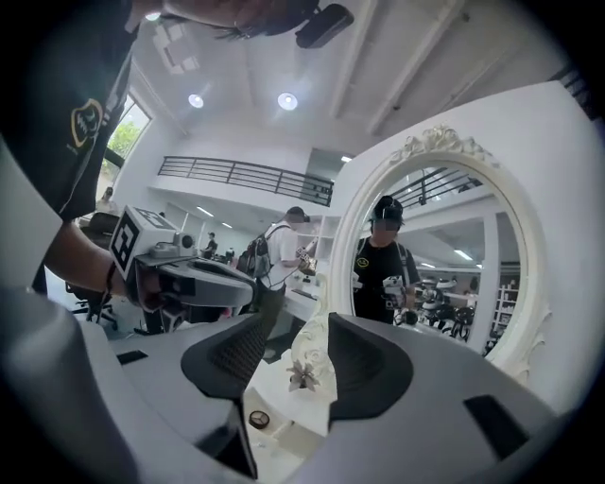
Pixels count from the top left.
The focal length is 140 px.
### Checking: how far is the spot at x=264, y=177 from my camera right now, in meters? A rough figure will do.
It's 3.87 meters away.

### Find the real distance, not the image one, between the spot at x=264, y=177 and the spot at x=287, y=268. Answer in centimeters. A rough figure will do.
I'd say 337 centimeters.

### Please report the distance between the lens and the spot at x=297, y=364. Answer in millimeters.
Roughly 287 millimeters from the viewpoint.

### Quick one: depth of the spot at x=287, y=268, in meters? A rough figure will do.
The camera is 1.44 meters from the spot at x=287, y=268.

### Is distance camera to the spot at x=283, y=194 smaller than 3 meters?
no

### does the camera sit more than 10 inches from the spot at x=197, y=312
no

